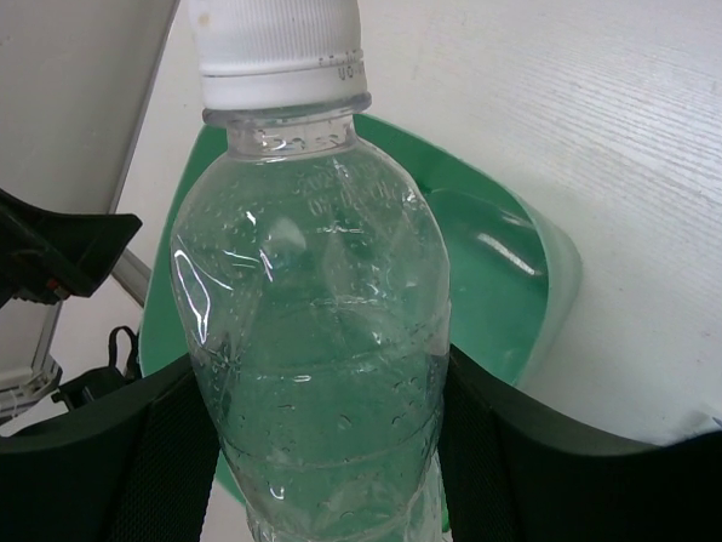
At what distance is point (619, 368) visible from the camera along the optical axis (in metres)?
0.385

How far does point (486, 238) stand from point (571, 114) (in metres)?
0.122

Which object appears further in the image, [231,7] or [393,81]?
[393,81]

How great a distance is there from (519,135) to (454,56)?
0.099 m

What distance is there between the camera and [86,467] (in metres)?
0.065

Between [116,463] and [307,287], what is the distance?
45 millimetres

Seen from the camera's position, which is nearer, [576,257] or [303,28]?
[303,28]

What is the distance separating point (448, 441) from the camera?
0.116 m

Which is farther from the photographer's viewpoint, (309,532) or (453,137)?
(453,137)

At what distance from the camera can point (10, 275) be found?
1.124 feet

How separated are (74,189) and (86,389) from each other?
368 millimetres

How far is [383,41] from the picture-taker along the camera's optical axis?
0.482 metres

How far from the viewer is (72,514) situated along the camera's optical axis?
0.203 feet

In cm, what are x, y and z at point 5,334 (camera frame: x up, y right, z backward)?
(-10.9, -61.5, -79.9)

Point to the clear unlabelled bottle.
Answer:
[317, 340]

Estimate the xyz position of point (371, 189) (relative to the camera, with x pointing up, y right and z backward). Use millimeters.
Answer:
(17, 2, -103)

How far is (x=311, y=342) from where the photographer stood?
95mm

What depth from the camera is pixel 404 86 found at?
0.473 metres
